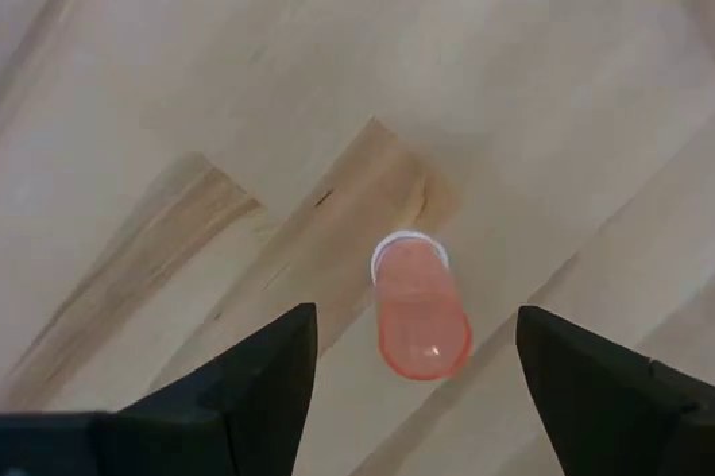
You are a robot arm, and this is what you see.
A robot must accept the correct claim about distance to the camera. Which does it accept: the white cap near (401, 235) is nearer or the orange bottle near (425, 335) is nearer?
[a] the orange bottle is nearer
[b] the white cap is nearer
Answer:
a
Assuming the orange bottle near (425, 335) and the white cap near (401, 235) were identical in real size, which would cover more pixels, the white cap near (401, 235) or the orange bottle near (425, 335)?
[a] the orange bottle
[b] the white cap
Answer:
a
